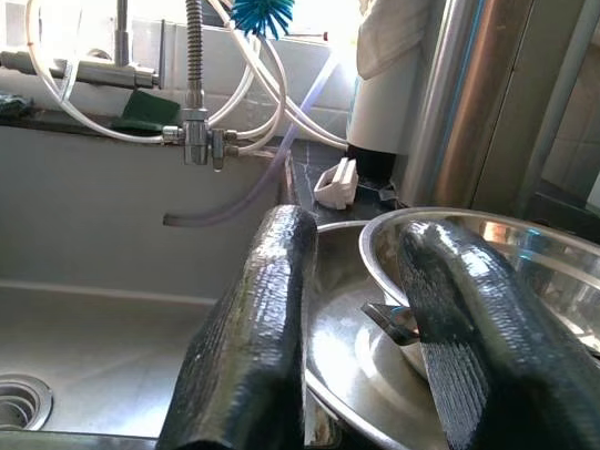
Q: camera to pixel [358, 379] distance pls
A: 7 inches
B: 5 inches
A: A: 7 inches
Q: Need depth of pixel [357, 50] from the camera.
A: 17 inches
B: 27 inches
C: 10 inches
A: A: 17 inches
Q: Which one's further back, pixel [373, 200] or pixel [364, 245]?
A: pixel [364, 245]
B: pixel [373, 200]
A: B: pixel [373, 200]
